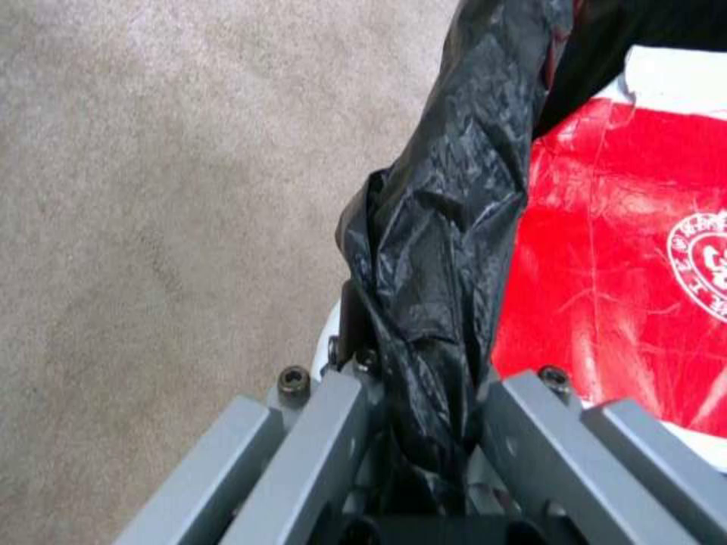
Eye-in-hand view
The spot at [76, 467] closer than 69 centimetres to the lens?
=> yes
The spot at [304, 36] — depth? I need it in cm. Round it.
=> 67 centimetres
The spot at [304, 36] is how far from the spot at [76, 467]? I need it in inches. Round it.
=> 23 inches
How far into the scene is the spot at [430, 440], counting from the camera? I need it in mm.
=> 93 millimetres
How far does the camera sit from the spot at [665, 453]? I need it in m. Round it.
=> 0.07 metres
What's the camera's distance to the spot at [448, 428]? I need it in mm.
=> 94 millimetres
